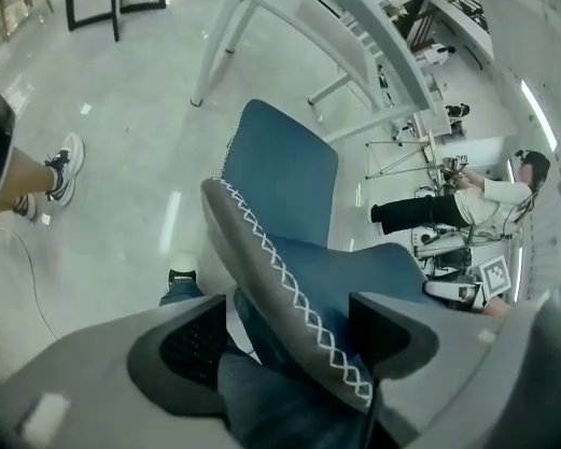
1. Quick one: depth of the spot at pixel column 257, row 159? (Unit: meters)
The spot at pixel column 257, row 159 sits about 0.383 m away.
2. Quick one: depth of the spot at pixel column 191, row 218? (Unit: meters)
The spot at pixel column 191, row 218 sits about 0.686 m away.
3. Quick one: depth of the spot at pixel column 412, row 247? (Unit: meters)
The spot at pixel column 412, row 247 sits about 2.333 m away.
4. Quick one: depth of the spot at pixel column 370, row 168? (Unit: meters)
The spot at pixel column 370, row 168 sits about 1.525 m away.
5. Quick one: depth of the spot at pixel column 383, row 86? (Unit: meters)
The spot at pixel column 383, row 86 sits about 1.879 m away.
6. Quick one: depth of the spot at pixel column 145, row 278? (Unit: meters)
The spot at pixel column 145, row 278 sits about 0.576 m away.
